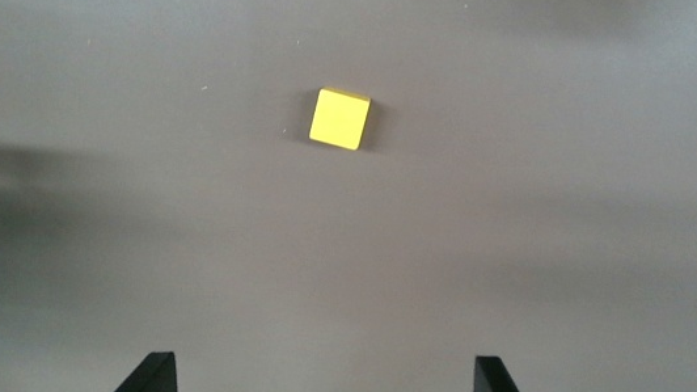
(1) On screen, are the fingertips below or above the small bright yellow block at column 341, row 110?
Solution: below
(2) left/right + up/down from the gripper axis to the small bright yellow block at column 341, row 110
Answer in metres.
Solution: left by 0.01 m; up by 0.09 m
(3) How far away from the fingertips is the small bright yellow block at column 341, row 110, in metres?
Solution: 0.36 m
